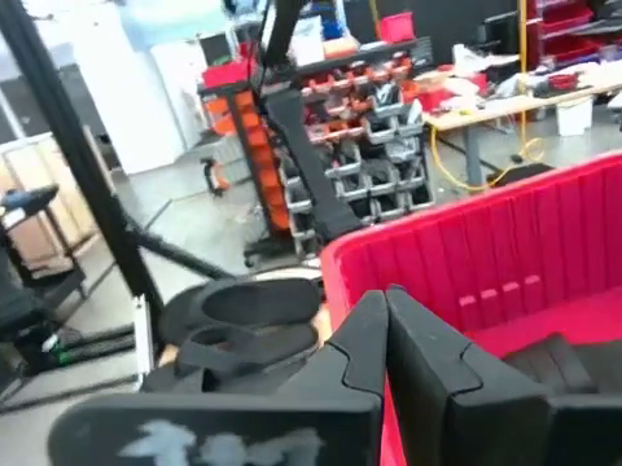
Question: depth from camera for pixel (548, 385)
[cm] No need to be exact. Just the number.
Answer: 41

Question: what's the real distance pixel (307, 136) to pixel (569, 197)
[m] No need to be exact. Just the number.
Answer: 0.43

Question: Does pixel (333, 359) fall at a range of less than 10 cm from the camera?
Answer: yes

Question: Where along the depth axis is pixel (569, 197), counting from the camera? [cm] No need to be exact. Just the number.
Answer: 51

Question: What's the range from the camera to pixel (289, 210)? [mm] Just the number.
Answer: 2558

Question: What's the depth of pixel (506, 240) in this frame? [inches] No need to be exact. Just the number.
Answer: 21

